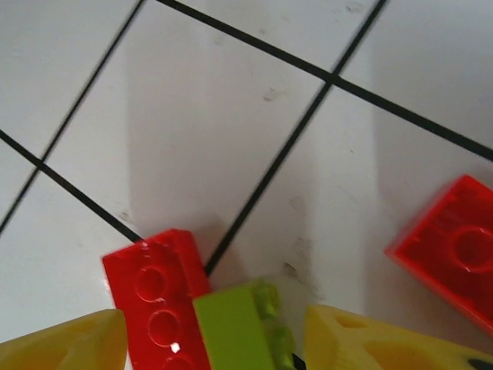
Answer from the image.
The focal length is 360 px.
Which appears later when sweeping across the photo from left to right, the red lego @ (448, 246) or the lime green brick @ (248, 342)? the red lego
If I want to set a napkin beside the lime green brick @ (248, 342) on the side facing the red lego @ (448, 246), which side of the lime green brick @ (248, 342) is that in the image, left or right? right
In top-left-origin pixel coordinates, is the y of the lime green brick @ (248, 342) minus the y of the red lego @ (448, 246) negative or positive? positive
